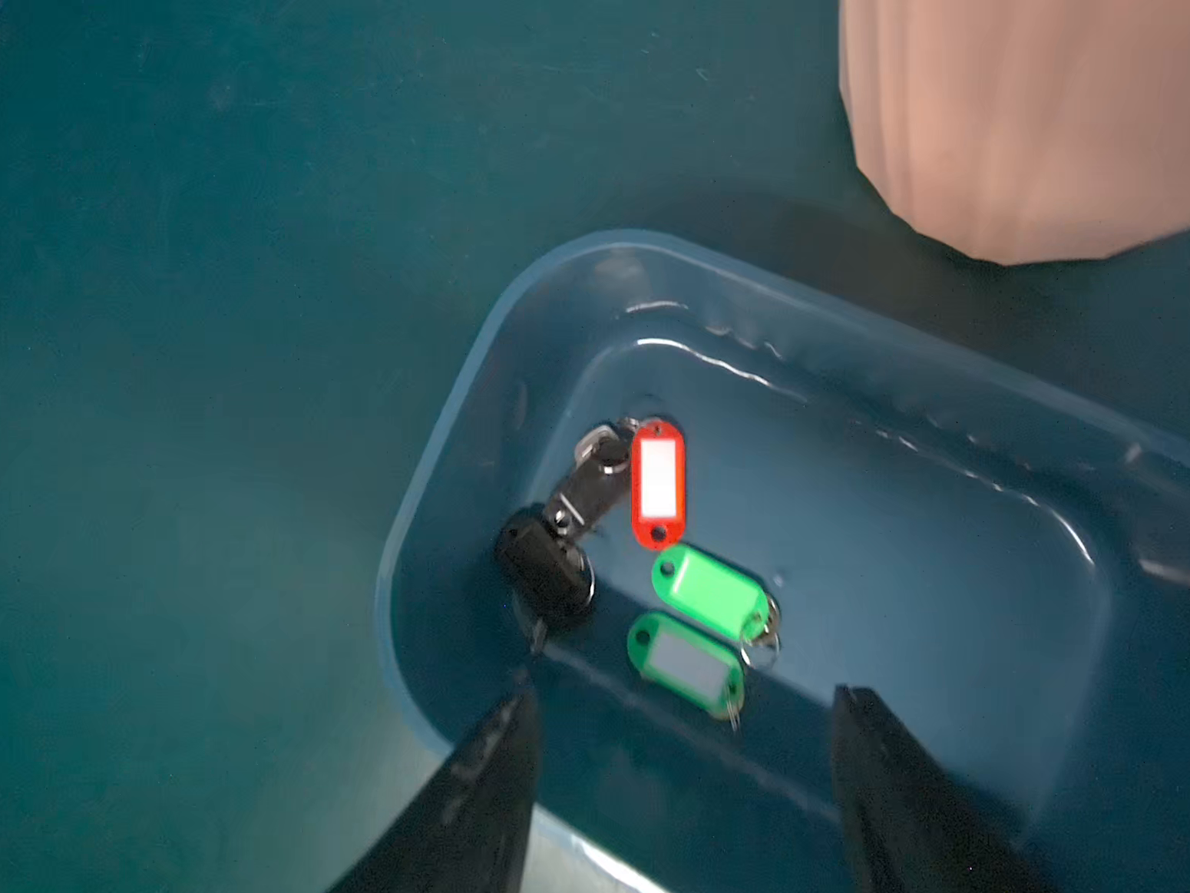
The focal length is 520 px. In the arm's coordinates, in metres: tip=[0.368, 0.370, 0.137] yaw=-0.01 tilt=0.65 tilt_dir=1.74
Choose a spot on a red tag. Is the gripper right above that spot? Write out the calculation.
Red tag: at (659, 449)
Spot straight below the gripper: (721, 637)
Gap right in the picture ≈ -0.024 m
Gap up in the picture ≈ 0.069 m
Picture right, in the arm's axes = (cos(yaw), sin(yaw)) = (cos(-0.01), sin(-0.01)) = (1.000, -0.010)
Picture up, in the arm's axes = (-sin(yaw), cos(yaw)) = (0.010, 1.000)
Move = gap right · picture right + gap up · picture up = -0.024 · (1.000, -0.010) + 0.069 · (0.010, 1.000) = (-0.023, 0.069) m
Goal = tip + move = (0.368, 0.370) + (-0.023, 0.069) = (0.345, 0.439) m
Length of the move = √((-0.023)² + 0.069²) = 0.073 m
Lined up (within 0.02 m)? 0.073 ≥ 0.02, so no
